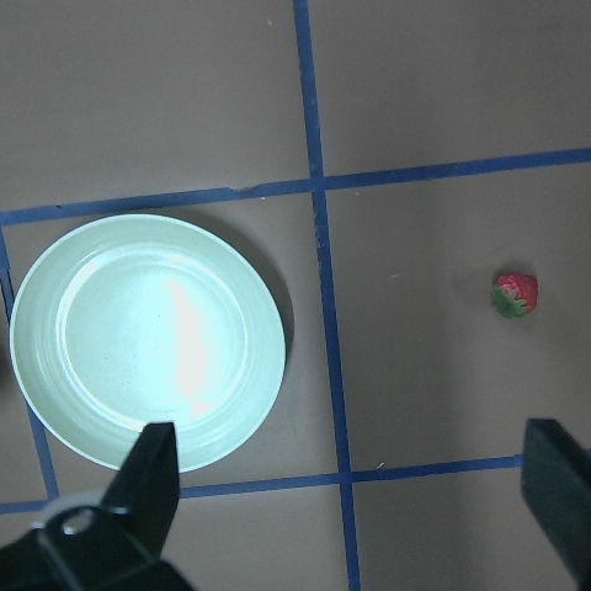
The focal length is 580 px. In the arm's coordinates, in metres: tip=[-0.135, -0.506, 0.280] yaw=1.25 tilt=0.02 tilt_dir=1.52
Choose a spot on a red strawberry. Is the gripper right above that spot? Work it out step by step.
Red strawberry: pixel (515, 292)
Going straight down, the gripper lands at: (324, 271)
Error right in the image ≈ 0.134 m
Error up in the image ≈ -0.012 m
Image right, in the arm's axes = (cos(yaw), sin(yaw)) = (cos(1.25), sin(1.25)) = (0.315, 0.949)
Image up, in the arm's axes = (-sin(yaw), cos(yaw)) = (-0.949, 0.315)
Move = error right · image right + error up · image up = 0.134 · (0.315, 0.949) + (-0.012) · (-0.949, 0.315) = (0.054, 0.123) m
New position = tip + move = (-0.135, -0.506) + (0.054, 0.123) = (-0.081, -0.383) m
Length of the move = √(0.054² + 0.123²) = 0.134 m
Lined up (within 0.02 m)? 0.134 ≥ 0.02, so no
